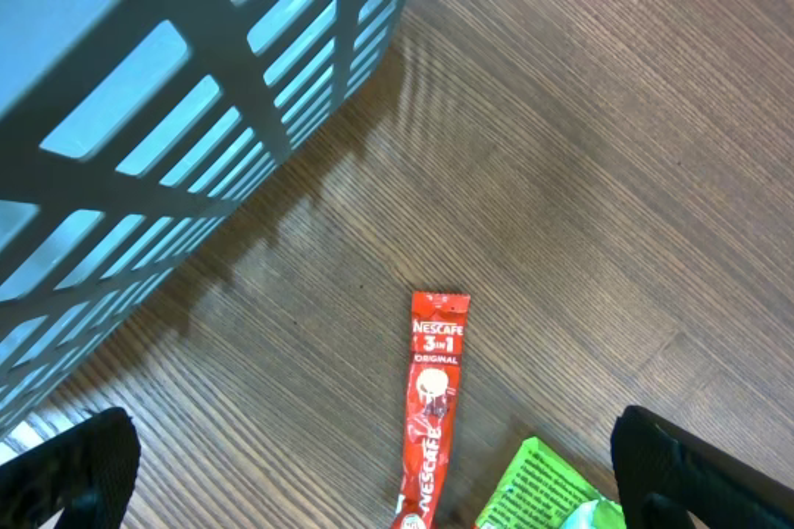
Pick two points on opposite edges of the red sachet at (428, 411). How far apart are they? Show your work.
Actual span ≈ 2.8 cm
Edges: (406, 409), (453, 414)
Span in the image = √((453 − 406)² + (414 − 409)²) = 47 px
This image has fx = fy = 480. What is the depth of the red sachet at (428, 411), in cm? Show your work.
Depth = focal length × actual span ÷ span in the image = 480 × 2.8 ÷ 47 = 28.6 cm
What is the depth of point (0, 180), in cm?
8.4
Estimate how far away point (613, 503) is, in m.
0.28
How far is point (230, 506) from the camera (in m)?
0.29
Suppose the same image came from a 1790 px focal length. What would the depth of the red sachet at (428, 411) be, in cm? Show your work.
Depth = focal length × actual span ÷ span in the image = 1790 × 2.8 ÷ 47 = 106.6 cm
